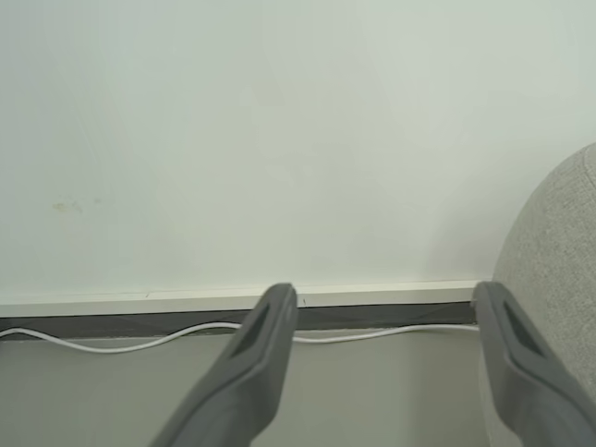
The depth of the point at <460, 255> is 48.8 cm.
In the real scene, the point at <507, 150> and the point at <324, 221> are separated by 19.7 cm, point to point.
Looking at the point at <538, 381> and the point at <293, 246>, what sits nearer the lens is the point at <538, 381>.
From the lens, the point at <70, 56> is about 43.0 cm away.
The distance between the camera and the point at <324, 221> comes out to 48.9 cm.
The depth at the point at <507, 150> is 41.6 cm.
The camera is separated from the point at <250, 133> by 44.6 cm.
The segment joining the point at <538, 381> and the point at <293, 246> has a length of 44.0 cm.
